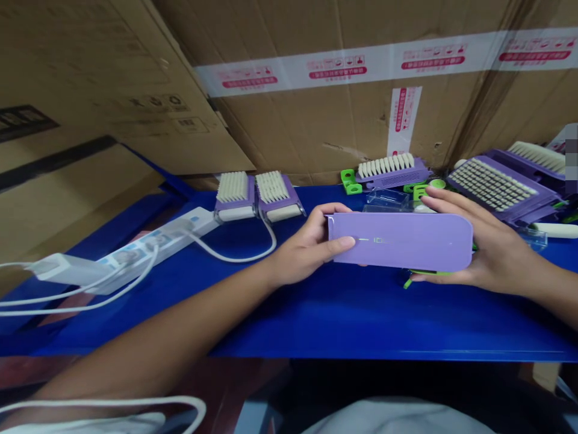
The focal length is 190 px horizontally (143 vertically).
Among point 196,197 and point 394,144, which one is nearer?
point 394,144

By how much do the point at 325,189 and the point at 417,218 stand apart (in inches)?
11.48

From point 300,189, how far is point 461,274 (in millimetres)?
372

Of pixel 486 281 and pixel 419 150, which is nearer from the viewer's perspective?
pixel 486 281

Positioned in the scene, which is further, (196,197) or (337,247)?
(196,197)

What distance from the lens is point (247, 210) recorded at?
406mm

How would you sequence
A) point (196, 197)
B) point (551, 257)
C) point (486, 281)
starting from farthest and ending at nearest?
point (196, 197) → point (551, 257) → point (486, 281)

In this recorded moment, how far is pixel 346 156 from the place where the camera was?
38.4cm

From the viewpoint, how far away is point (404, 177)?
319 mm

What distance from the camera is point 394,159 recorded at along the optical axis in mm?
329

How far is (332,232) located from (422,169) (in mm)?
259

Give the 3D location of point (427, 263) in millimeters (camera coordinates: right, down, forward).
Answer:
(129, 59, 153)

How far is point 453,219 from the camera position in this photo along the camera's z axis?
0.451 ft

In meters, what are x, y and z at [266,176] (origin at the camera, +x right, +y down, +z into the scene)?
(-0.041, -0.110, 0.428)

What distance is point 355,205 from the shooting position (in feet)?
1.182

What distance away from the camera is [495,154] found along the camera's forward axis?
24.9cm

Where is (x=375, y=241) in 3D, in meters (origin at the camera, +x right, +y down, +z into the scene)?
(0.086, 0.033, 0.178)

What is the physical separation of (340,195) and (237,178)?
0.727 feet

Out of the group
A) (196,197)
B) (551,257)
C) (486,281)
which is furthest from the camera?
(196,197)

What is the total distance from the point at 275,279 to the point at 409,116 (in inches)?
15.23

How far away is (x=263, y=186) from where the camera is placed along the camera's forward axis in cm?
40.5

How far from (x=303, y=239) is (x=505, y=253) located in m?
0.190

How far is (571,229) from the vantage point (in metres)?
0.174
